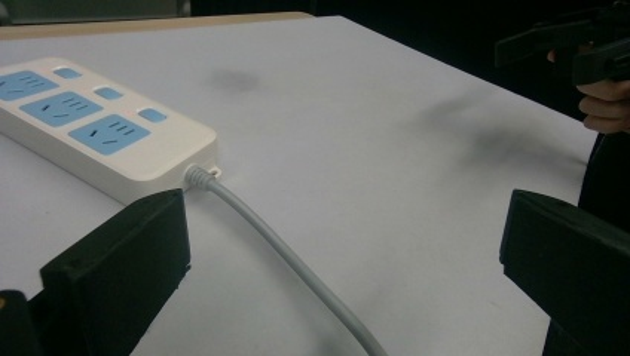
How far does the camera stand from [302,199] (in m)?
0.233

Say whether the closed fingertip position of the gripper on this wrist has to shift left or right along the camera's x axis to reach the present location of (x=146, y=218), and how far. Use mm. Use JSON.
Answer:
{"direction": "left", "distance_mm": 48}

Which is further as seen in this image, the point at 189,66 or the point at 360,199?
the point at 189,66

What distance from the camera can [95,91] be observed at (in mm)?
234

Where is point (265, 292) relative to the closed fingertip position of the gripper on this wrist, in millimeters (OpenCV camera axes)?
(-36, 55, 59)

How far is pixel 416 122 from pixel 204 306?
30.1 centimetres

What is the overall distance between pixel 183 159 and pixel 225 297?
3.46 inches

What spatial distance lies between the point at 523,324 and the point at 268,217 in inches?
6.66

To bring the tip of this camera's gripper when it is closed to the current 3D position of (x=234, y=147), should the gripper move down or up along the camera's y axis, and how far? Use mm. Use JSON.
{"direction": "up", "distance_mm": 31}

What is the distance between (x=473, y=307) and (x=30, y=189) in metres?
0.273

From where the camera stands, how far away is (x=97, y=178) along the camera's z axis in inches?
7.56

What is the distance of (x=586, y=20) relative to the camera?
0.290m

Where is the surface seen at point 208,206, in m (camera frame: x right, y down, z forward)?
(-0.068, 0.019, 0.208)

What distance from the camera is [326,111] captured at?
1.123 ft

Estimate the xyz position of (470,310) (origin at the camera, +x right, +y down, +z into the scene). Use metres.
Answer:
(0.093, 0.080, 0.190)

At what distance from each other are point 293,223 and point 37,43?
33.3 centimetres

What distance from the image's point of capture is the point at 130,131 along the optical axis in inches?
8.17

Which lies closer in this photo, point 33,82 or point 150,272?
point 150,272

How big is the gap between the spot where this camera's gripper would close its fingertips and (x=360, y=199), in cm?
13.6

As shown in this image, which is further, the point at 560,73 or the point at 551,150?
the point at 551,150

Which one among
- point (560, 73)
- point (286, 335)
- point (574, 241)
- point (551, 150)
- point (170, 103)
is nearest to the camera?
point (574, 241)

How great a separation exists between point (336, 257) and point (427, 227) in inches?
3.18

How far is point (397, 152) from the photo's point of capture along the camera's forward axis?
1.020 ft

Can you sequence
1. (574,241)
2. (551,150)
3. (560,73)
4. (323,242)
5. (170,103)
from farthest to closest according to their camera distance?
(551,150) > (560,73) > (170,103) > (323,242) > (574,241)

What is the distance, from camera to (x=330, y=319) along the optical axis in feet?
0.550

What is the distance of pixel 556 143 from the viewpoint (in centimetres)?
41.3

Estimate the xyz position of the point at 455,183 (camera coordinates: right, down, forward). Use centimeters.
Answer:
(12.9, 0.5, 29.1)
